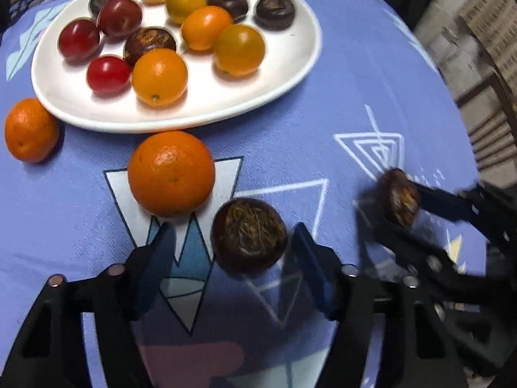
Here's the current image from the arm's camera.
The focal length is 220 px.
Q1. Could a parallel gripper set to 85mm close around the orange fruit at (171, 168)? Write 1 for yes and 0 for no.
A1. 1

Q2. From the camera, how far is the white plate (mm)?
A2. 143mm

